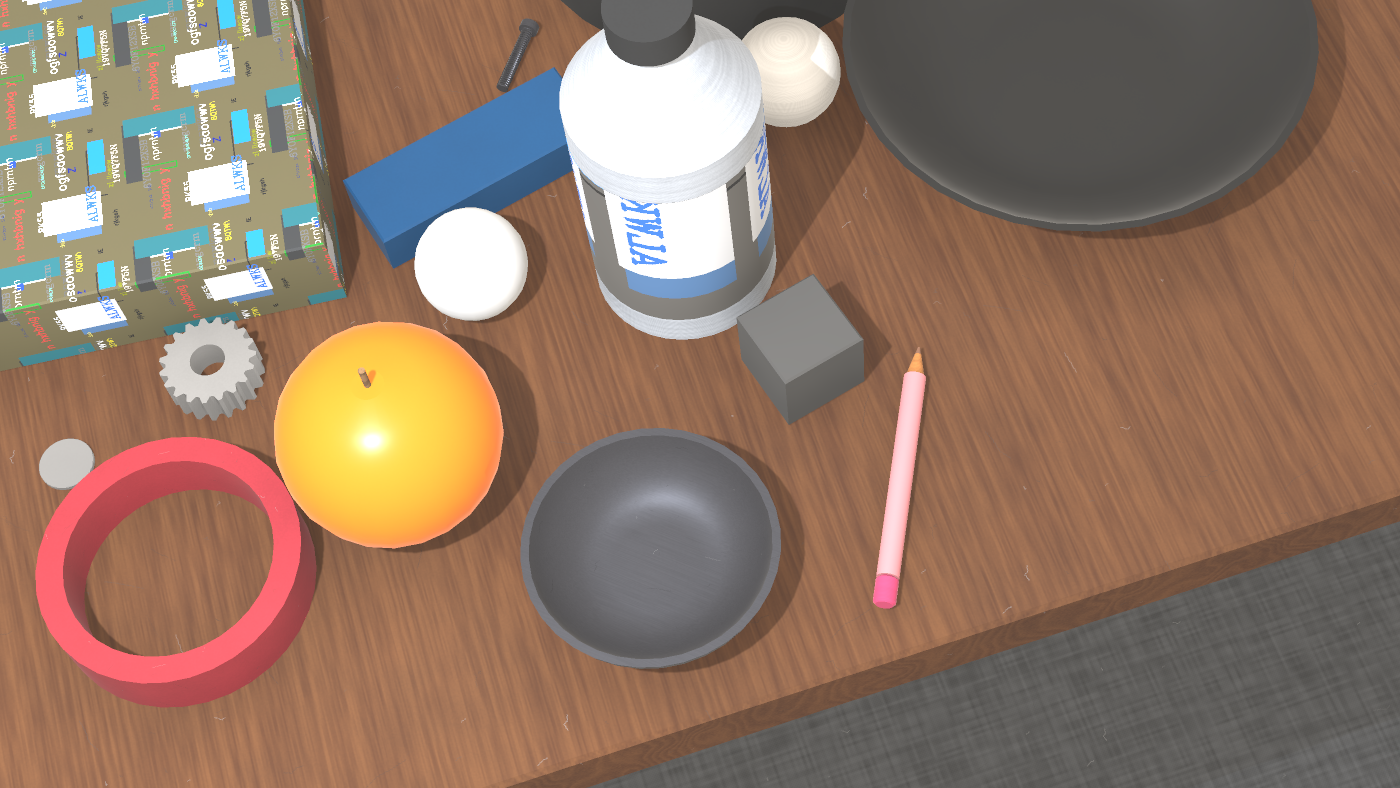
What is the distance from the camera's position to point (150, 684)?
0.77 metres

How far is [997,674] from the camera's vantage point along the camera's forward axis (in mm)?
1761

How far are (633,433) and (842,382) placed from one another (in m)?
0.08

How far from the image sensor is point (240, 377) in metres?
0.83

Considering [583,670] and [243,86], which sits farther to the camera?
[243,86]

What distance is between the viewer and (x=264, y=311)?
0.86 meters

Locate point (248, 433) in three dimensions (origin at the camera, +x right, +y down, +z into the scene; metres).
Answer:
(-0.171, 0.015, 0.838)

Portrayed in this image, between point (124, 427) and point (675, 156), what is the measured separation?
9.88 inches

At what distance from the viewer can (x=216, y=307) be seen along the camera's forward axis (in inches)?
33.49

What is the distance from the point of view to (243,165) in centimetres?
84.8

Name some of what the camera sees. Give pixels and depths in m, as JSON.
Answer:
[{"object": "pen", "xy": [900, 485], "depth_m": 0.799}, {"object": "gear", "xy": [205, 353], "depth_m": 0.847}]

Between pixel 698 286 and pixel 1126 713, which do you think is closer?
pixel 698 286

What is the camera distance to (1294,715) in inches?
67.99

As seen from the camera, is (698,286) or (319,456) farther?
(698,286)

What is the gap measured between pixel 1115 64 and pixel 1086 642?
95.5cm

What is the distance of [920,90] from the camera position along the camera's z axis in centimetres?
87.8

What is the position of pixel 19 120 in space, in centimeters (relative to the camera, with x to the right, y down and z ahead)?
(-26.5, -10.7, 86.6)

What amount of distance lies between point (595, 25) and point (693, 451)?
213 mm
